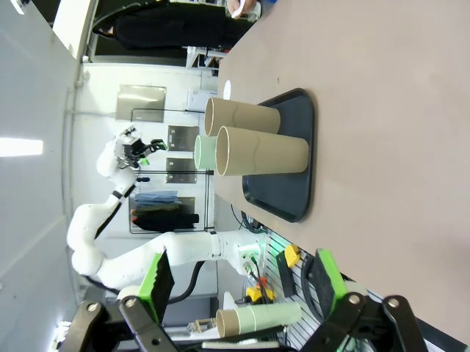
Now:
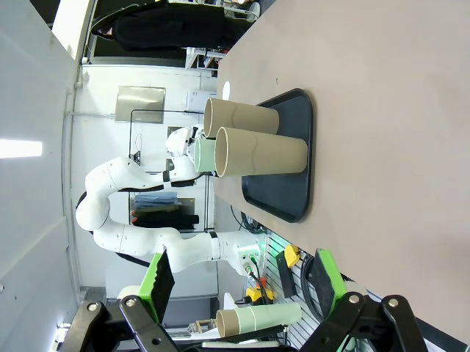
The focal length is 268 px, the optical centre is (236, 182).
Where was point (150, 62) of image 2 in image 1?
[150, 61]
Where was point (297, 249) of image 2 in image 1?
[297, 249]
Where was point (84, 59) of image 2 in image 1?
[85, 57]
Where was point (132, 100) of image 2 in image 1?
[133, 99]
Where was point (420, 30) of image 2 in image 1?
[422, 30]
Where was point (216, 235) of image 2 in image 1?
[216, 234]
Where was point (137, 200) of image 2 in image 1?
[137, 199]
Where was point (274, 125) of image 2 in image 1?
[275, 124]
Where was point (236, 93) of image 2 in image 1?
[237, 92]
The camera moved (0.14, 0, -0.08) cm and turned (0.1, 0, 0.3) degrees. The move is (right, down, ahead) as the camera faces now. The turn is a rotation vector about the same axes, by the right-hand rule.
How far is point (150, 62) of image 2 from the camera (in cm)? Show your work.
In image 1: (150, 61)
Lens distortion: too large to triangulate
Estimated depth ~ 422.1 cm
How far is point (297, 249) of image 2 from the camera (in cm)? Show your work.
In image 1: (297, 249)
Lens distortion: small
Without the rotation = (297, 249) rotated by (-0.1, 0, -0.3) degrees = (297, 249)
Disparity in x = 297 - 297 = 0 px, too small to triangulate
Estimated depth ~ 76.5 cm
